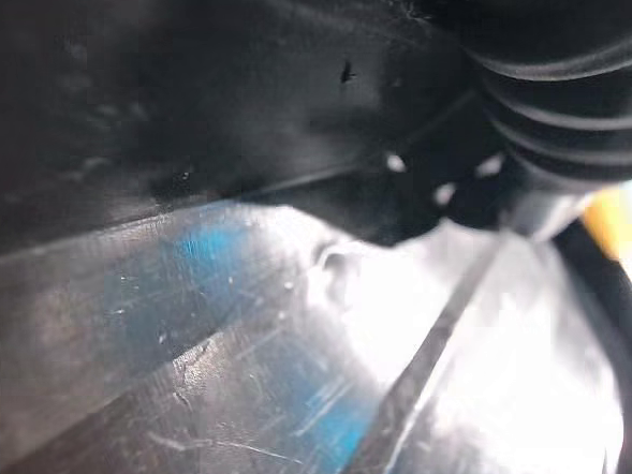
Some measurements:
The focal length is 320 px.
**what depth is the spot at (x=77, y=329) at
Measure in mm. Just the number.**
66

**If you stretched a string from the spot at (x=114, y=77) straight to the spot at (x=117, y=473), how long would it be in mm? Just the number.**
68

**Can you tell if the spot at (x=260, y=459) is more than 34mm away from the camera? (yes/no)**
Yes.

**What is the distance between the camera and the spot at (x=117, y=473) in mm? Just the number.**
57

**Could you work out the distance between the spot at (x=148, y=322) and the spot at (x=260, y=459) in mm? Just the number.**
38

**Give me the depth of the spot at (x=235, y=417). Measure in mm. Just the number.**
70

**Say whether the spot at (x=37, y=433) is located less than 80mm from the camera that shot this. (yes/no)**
Yes.

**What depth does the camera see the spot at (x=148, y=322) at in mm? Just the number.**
72

